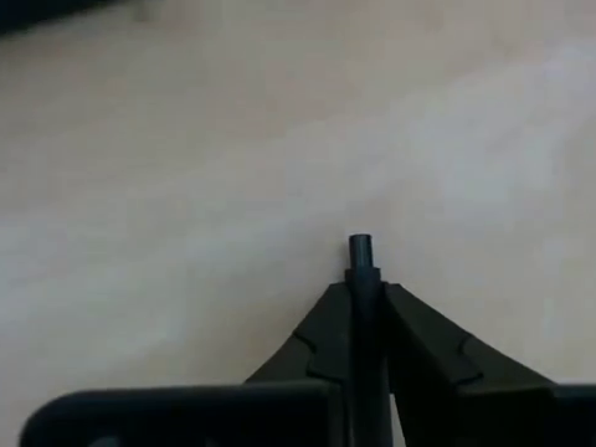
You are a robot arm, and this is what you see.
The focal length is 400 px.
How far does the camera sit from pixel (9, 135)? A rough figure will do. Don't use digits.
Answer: Eleven centimetres.
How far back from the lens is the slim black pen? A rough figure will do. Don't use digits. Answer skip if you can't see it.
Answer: Ten centimetres.
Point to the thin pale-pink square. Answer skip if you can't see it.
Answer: skip
